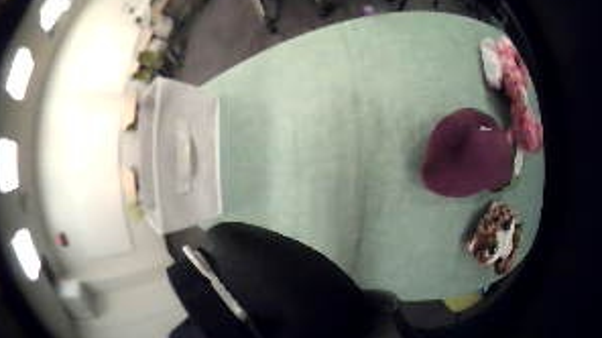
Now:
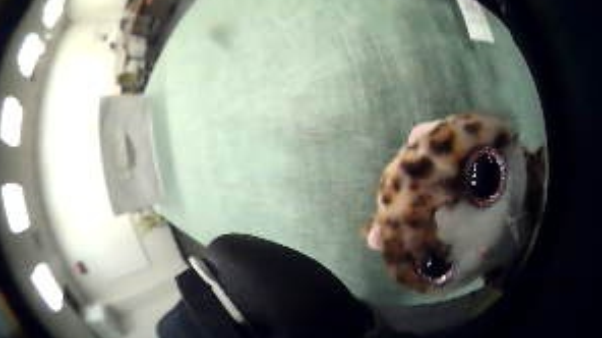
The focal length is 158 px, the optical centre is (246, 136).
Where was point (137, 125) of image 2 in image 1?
[203, 127]
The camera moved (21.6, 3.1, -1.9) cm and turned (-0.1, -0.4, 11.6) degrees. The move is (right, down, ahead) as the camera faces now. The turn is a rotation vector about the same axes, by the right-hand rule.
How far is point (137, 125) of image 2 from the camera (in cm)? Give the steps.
In image 1: (203, 127)
Lens distortion: too large to triangulate
Estimated depth ~ 40.5 cm
